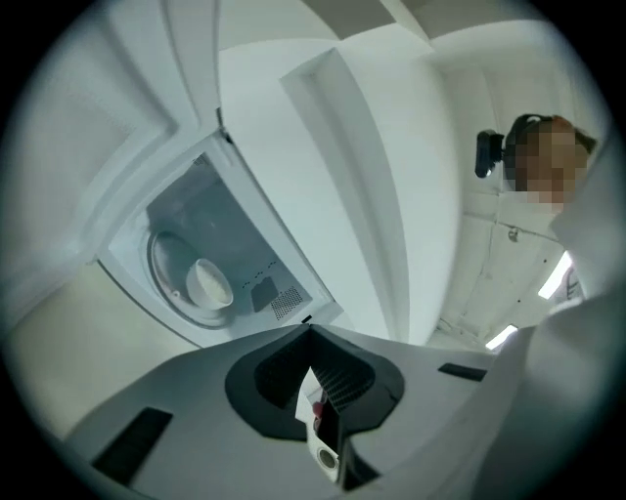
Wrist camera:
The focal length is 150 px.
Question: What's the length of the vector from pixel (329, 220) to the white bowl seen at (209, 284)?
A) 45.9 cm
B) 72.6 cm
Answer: A

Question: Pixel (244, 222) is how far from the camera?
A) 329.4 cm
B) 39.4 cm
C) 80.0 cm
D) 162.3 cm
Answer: B

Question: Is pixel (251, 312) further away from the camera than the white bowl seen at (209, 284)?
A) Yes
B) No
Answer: A

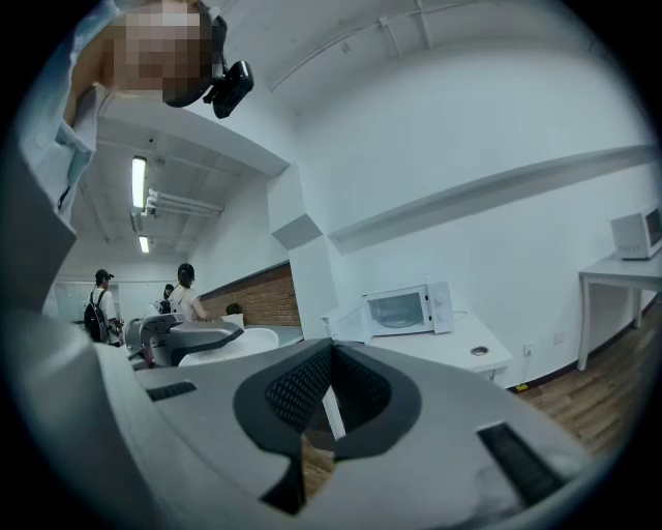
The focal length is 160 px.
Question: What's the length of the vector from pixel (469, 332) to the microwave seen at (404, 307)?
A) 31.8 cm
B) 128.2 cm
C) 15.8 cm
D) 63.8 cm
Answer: A

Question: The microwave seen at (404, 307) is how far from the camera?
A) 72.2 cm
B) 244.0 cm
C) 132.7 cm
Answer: A

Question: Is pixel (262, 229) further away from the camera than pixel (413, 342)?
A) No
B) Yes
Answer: B

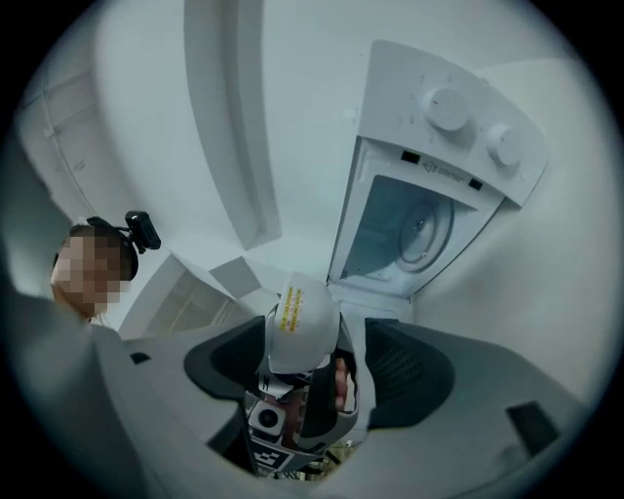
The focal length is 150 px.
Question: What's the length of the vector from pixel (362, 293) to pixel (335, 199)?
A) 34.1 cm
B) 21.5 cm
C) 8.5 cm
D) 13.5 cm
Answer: A

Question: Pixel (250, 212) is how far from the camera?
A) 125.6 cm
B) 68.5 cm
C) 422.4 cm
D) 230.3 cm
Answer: B

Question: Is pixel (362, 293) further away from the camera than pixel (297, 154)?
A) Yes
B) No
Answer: B

